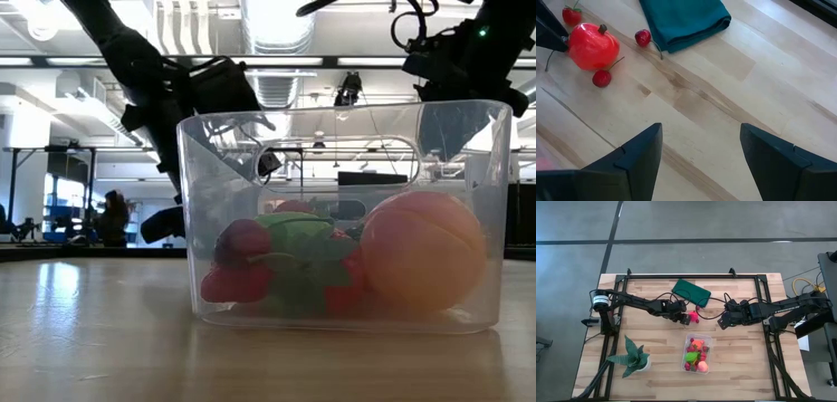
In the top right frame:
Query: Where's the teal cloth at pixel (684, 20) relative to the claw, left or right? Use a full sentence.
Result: With the gripper as reference, the teal cloth at pixel (684, 20) sits to the left.
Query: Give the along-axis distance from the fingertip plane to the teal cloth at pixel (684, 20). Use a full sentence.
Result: In the gripper's forward direction, the gap from the tips to the teal cloth at pixel (684, 20) measures 204 millimeters.
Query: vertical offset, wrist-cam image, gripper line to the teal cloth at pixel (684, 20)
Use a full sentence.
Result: The vertical component of the teal cloth at pixel (684, 20)'s offset from the gripper axis, in the wrist image, is 73 millimeters up.
